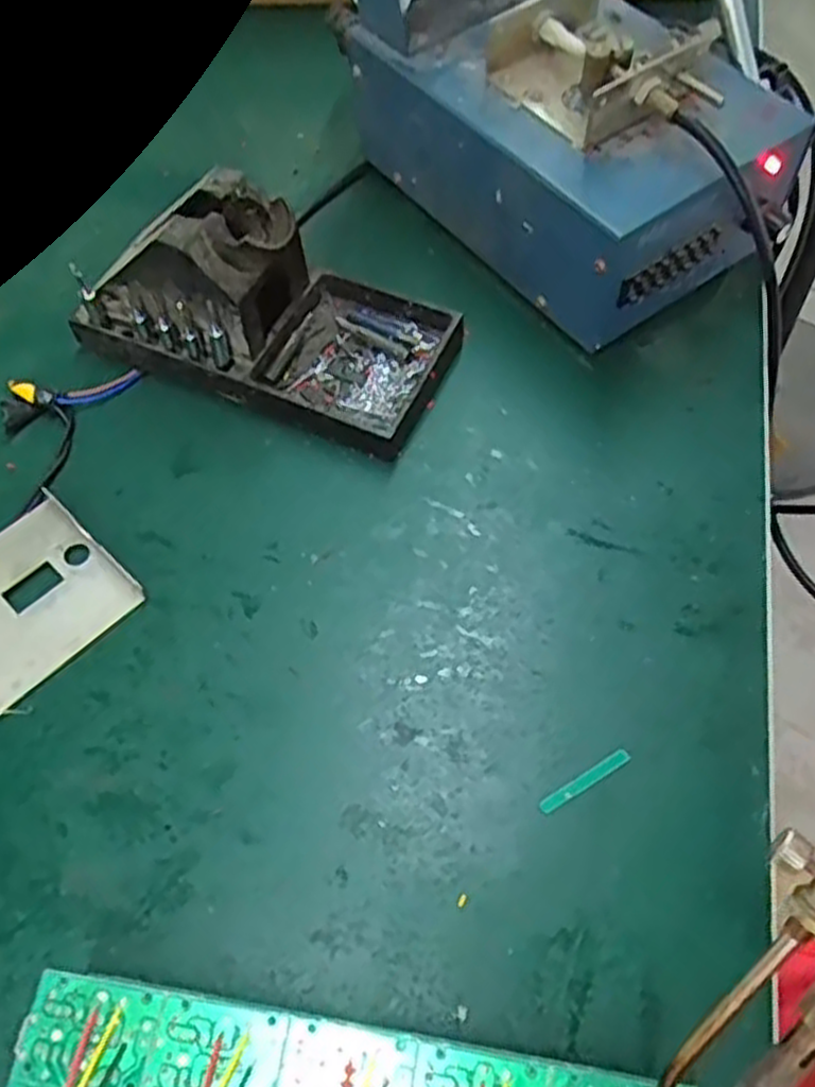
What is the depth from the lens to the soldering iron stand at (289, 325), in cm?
35.9
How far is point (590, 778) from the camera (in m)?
0.280
